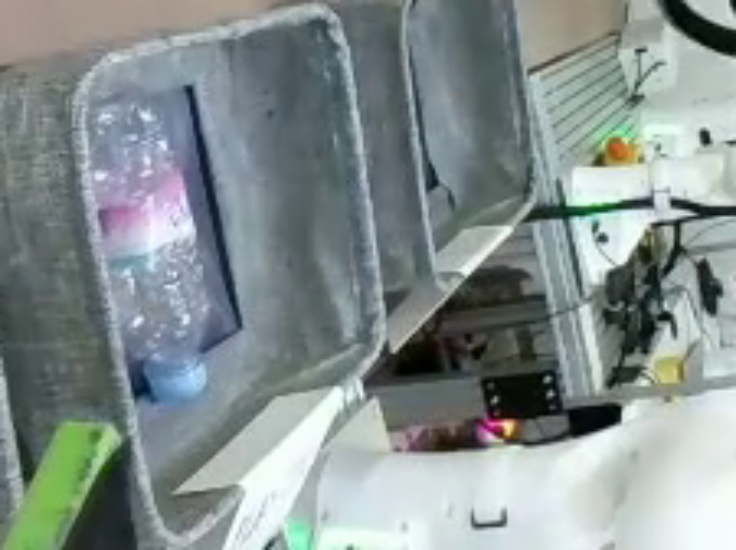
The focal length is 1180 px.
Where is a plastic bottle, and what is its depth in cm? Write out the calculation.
Position in the image: (135, 181)
Edges: (125, 100), (181, 399)
Apparent size = √((181 - 125)² + (399 - 100)²) = 304 px
Physical size ≈ 17.2 cm
Distance = focal length · physical size / apparent size = 1180 · 17.2 / 304 = 66.8 cm
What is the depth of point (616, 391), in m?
2.25
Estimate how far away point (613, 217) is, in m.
2.13
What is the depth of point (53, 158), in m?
0.45
